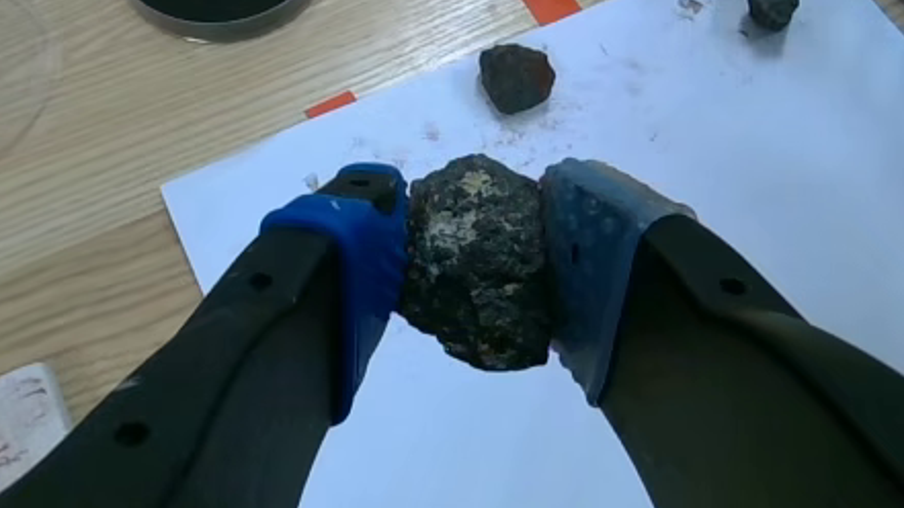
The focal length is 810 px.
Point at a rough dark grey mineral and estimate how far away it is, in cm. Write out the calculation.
Location: (476, 277)
Opposite edges: (475, 156), (475, 365)
Apparent size = 365 - 156 = 209 px
Physical size ≈ 3.6 cm
Depth = focal length · physical size / apparent size = 810 · 3.6 / 209 = 14.0 cm
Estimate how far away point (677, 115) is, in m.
0.303
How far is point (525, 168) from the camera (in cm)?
29.1
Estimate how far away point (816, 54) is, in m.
0.318
